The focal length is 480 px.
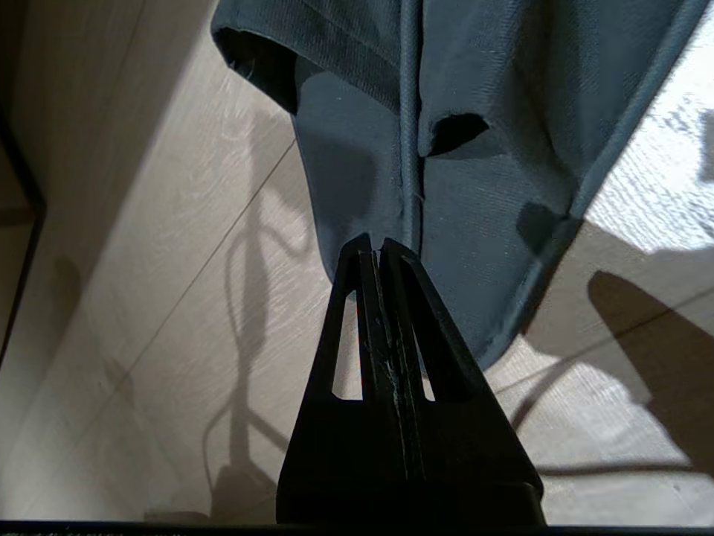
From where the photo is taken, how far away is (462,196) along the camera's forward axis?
0.750 feet

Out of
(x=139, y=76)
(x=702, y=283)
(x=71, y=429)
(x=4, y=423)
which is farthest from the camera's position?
(x=4, y=423)

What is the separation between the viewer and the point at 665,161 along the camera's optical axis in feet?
0.613

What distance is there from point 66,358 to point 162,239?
0.375m

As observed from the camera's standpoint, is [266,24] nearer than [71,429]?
Yes

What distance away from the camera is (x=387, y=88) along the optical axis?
0.747ft

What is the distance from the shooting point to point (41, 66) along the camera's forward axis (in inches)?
20.28

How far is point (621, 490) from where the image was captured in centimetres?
22.6

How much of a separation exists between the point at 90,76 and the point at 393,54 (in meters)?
0.373

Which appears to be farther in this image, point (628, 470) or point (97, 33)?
point (97, 33)

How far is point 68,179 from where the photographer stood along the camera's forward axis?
53.7 centimetres

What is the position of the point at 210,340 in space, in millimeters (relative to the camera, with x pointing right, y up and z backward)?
(-130, -64, -422)

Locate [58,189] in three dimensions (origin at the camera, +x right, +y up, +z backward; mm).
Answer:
(-359, 94, -563)

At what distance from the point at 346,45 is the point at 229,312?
24.6 cm

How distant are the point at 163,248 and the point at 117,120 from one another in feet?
0.418

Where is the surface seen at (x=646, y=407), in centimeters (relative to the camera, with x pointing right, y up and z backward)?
(12.5, -6.1, -21.1)

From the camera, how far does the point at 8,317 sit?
0.819 m

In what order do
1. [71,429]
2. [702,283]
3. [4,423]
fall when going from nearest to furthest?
[702,283] → [71,429] → [4,423]

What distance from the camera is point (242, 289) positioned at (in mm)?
376

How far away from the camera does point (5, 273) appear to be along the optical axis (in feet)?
2.335

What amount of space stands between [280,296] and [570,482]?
213 millimetres

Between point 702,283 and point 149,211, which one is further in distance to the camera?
point 149,211

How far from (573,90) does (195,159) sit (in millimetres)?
282
